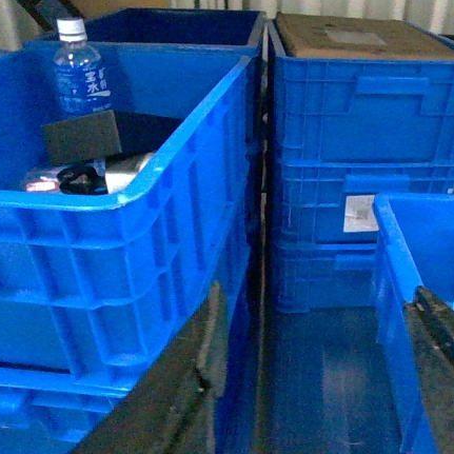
How far to go forward till I'm level with the ribbed crate @ (92, 222)? Answer in cm. No need to be exact. Answer in a sentence.
Along the tool axis, the ribbed crate @ (92, 222) sits beyond the tool tip by 13 cm.
Tell me whether the ribbed crate @ (92, 222) sits left of the fingers.
Yes.
